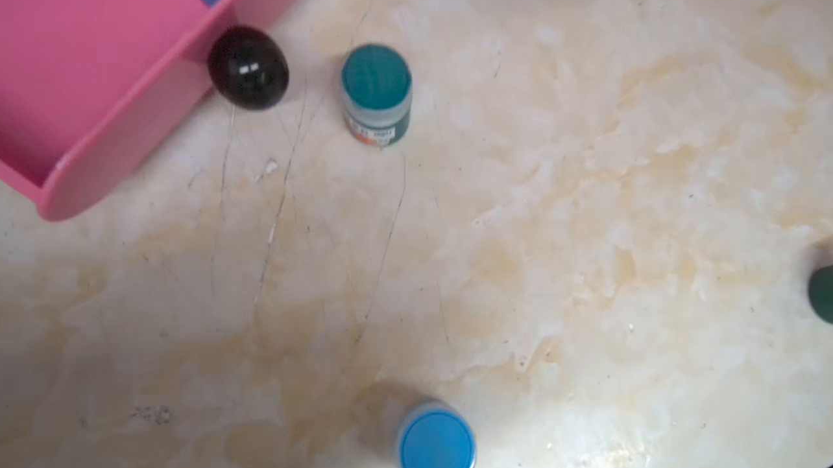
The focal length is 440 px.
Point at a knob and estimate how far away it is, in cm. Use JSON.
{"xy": [248, 69], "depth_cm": 17.3}
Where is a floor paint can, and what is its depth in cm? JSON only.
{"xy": [437, 451], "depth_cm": 17.6}
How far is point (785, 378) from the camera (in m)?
0.245
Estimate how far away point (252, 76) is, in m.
0.175
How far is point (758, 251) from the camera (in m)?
0.255
